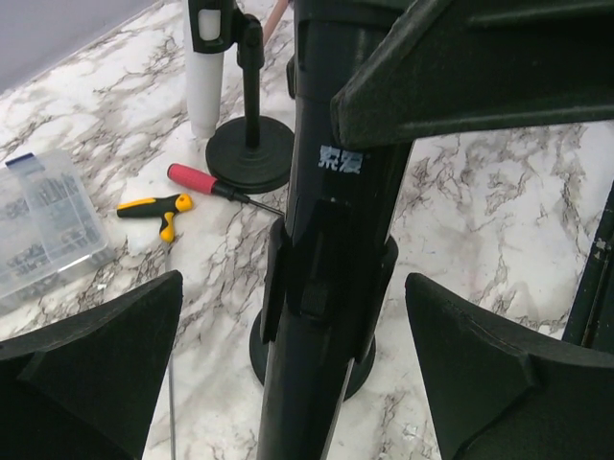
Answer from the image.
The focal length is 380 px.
Should the gripper move right or left so that it ends up closer to the yellow screwdriver located at (165,208)?

Left

Would the gripper have to move left to line up with the red screwdriver located at (186,176)?

Yes

do the fingertips overshoot the red screwdriver located at (186,176) when the gripper goes 40 cm forward?

Yes

